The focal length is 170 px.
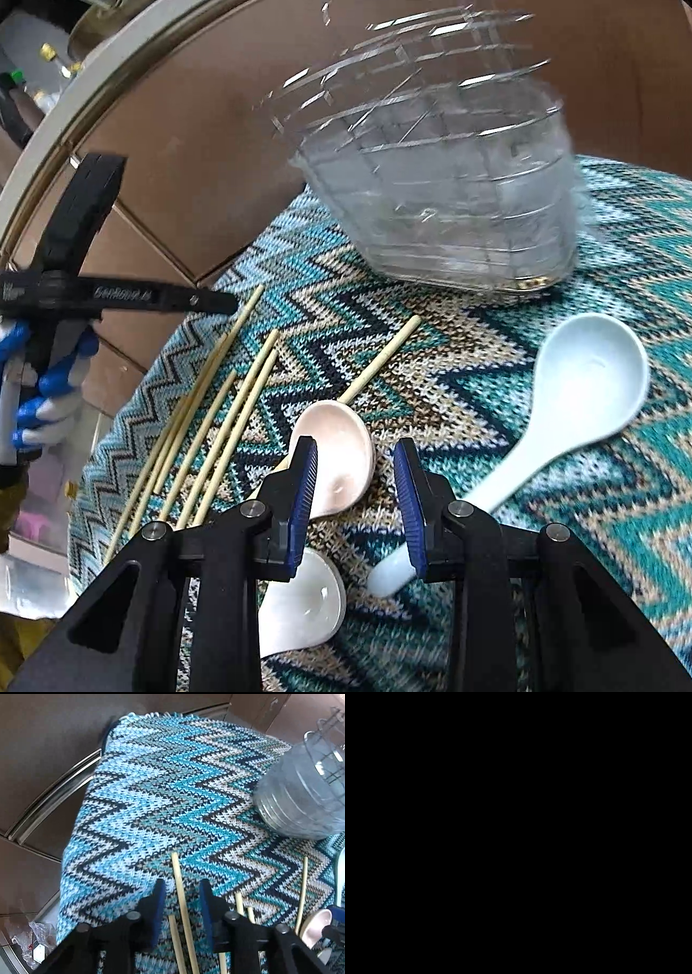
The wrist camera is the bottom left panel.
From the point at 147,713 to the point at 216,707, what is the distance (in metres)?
0.208

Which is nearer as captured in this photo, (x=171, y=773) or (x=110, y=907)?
(x=110, y=907)

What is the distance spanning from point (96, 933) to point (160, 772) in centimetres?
15.7

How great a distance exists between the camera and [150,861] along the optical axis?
0.143 meters

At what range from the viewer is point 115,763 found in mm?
172

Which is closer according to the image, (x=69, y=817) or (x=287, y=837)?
(x=287, y=837)

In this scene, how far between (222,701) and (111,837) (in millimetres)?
412

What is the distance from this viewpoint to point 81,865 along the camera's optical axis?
0.447 ft

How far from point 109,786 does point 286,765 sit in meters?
0.170

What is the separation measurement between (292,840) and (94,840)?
0.690 ft

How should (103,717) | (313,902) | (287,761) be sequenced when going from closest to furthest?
(287,761)
(313,902)
(103,717)

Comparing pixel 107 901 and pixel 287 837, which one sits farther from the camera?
pixel 287 837

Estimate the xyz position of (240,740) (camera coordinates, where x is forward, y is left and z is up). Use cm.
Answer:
(20.1, -9.5, 13.5)

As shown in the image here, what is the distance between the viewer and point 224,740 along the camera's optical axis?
0.650 feet

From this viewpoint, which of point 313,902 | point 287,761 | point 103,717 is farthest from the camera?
point 103,717

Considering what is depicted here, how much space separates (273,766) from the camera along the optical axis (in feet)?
0.451

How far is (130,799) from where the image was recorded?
0.160m

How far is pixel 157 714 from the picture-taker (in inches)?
8.07

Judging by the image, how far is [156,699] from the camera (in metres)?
0.209

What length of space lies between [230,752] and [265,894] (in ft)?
0.574

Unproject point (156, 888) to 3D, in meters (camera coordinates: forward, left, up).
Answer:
(0.109, 0.011, -0.036)

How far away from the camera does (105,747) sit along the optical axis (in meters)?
0.195

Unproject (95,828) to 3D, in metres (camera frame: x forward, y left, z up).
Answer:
(0.148, 0.073, 0.006)
